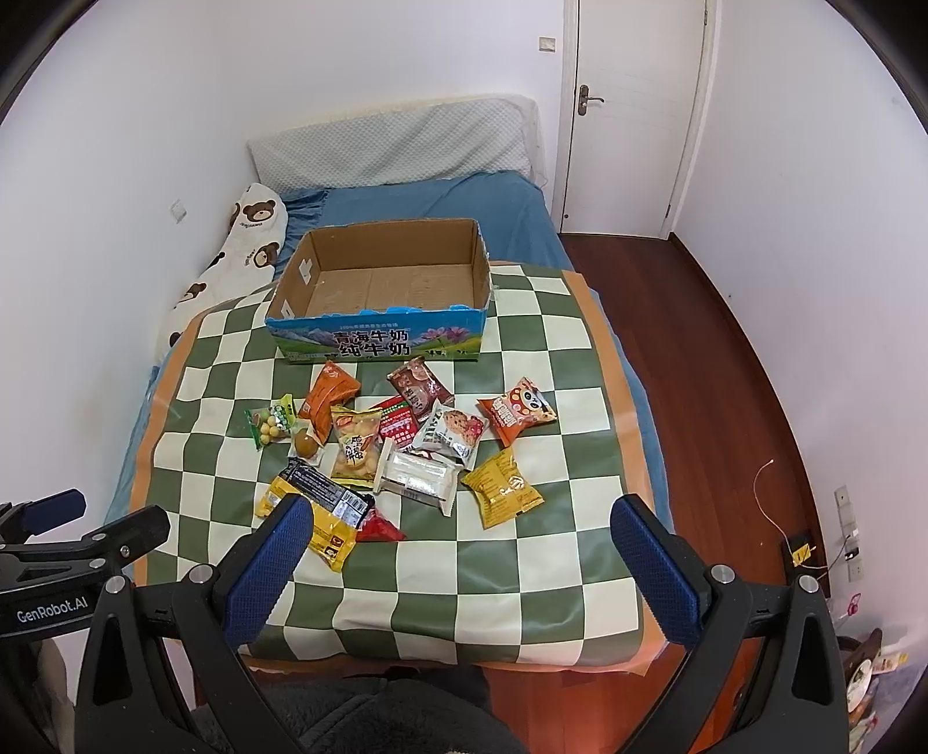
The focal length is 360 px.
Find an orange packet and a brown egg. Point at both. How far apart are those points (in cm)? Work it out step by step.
Orange packet: at (336, 385), depth: about 53.9 cm
Brown egg: at (304, 443), depth: about 51.1 cm
Difference in the image plane: about 10.0 cm
Depth difference = 53.9 - 51.1 = 2.8 cm
Straight-line distance = sqrt(difference in the image plane^2 + depth difference^2) = sqrt(10.0^2 + 2.8^2) = 10.4 cm
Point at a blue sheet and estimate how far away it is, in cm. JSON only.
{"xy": [507, 207], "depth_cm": 140.1}
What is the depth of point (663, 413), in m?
1.408
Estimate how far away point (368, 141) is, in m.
1.458
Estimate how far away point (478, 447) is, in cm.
52.6
